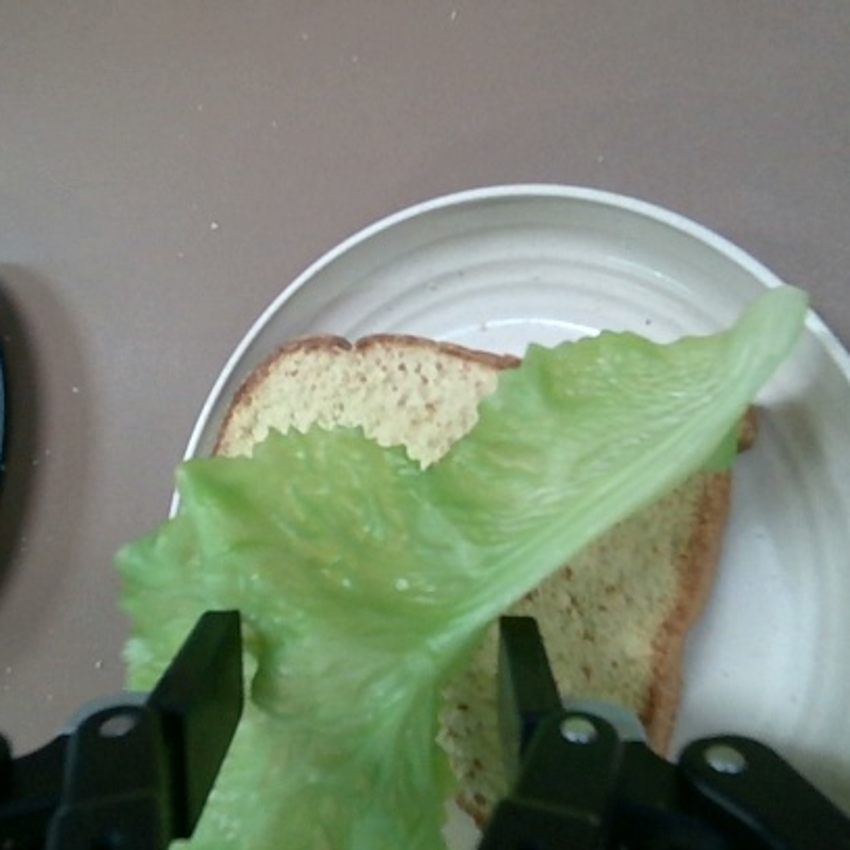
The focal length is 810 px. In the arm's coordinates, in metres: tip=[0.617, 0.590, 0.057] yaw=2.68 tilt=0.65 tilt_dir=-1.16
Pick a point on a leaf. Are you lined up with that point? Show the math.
Leaf: at (440, 509)
Spot straight below the gripper: (373, 659)
Error right in the image ≈ 0.022 m
Error up in the image ≈ 0.029 m
Image right, in the arm's axes = (cos(yaw), sin(yaw)) = (cos(2.68), sin(2.68)) = (-0.895, 0.445)
Image up, in the arm's axes = (-sin(yaw), cos(yaw)) = (-0.445, -0.895)
Move = error right × image right + error up × image up = 0.022 × (-0.895, 0.445) + 0.029 × (-0.445, -0.895) = (-0.033, -0.016) m
New position = tip + move = (0.617, 0.590) + (-0.033, -0.016) = (0.584, 0.574) m
Length of the move = √((-0.033)² + (-0.016)²) = 0.037 m
Lined up (within 0.02 m)? 0.037 ≥ 0.02, so no
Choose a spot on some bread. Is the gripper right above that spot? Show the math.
Bread: at (359, 405)
Spot straight below the gripper: (373, 659)
Error right in the image ≈ -0.027 m
Error up in the image ≈ 0.063 m
Image right, in the arm's axes = (cos(yaw), sin(yaw)) = (cos(2.68), sin(2.68)) = (-0.895, 0.445)
Image up, in the arm's axes = (-sin(yaw), cos(yaw)) = (-0.445, -0.895)
Move = error right × image right + error up × image up = -0.027 × (-0.895, 0.445) + 0.063 × (-0.445, -0.895) = (-0.004, -0.068) m
New position = tip + move = (0.617, 0.590) + (-0.004, -0.068) = (0.613, 0.522) m
Length of the move = √((-0.004)² + (-0.068)²) = 0.068 m
Lined up (within 0.02 m)? 0.068 ≥ 0.02, so no
